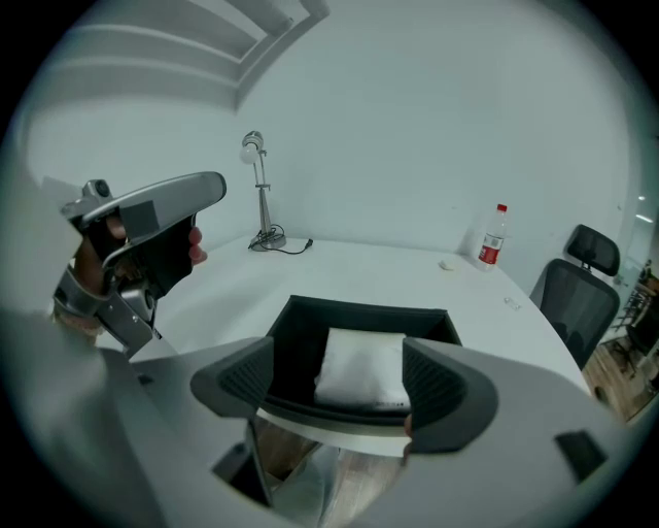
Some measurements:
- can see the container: Yes
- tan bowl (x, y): No tan bowl visible
